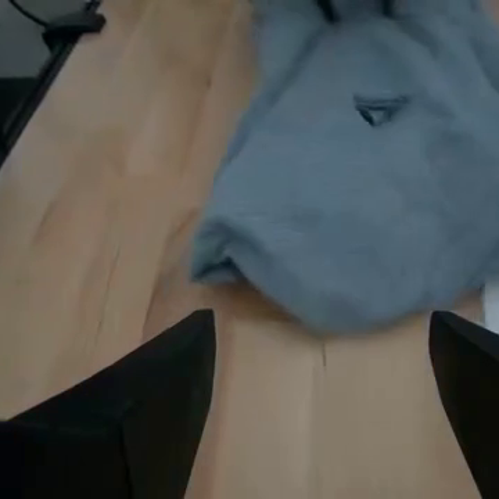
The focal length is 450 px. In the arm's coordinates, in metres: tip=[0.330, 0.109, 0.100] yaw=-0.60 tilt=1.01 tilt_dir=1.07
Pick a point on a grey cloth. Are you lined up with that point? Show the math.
Grey cloth: at (368, 216)
Going straight down, the gripper lands at: (343, 442)
Gap right in the image ≈ 0.022 m
Gap up in the image ≈ 0.108 m
Image right, in the arm's axes = (cos(yaw), sin(yaw)) = (cos(-0.60), sin(-0.60)) = (0.825, -0.565)
Image up, in the arm's axes = (-sin(yaw), cos(yaw)) = (0.565, 0.825)
Move = gap right × image right + gap up × image up = 0.022 × (0.825, -0.565) + 0.108 × (0.565, 0.825) = (0.079, 0.077) m
New position = tip + move = (0.330, 0.109) + (0.079, 0.077) = (0.409, 0.186) m
Length of the move = √(0.079² + 0.077²) = 0.110 m
Lined up (within 0.02 m)? 0.110 ≥ 0.02, so no
